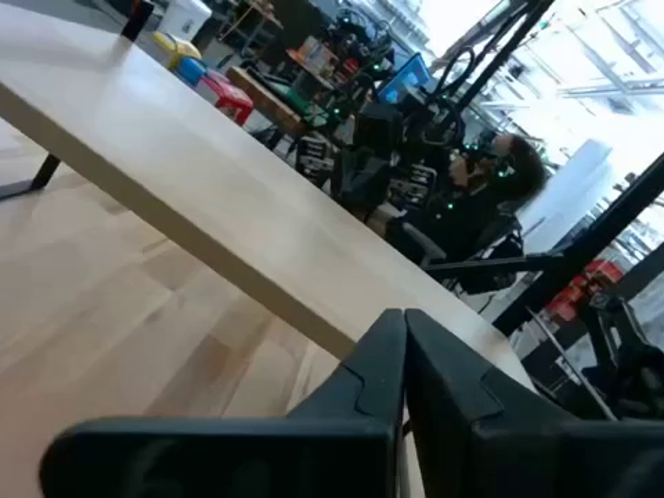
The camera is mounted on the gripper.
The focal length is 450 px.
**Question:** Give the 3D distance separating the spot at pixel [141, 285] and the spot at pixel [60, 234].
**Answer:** Close to 71mm.

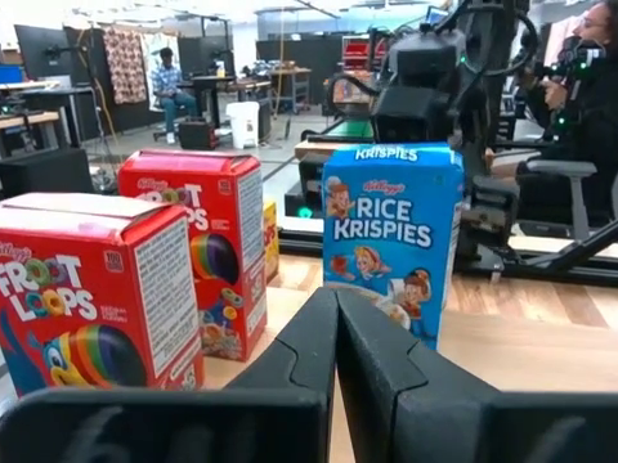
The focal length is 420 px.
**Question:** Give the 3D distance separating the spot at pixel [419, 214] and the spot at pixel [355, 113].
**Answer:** Close to 1919mm.

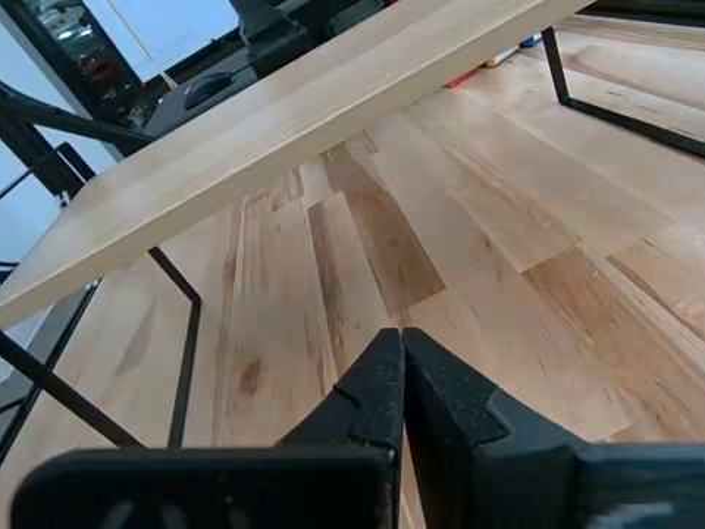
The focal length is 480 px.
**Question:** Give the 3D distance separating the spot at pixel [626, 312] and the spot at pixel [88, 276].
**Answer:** Close to 269mm.

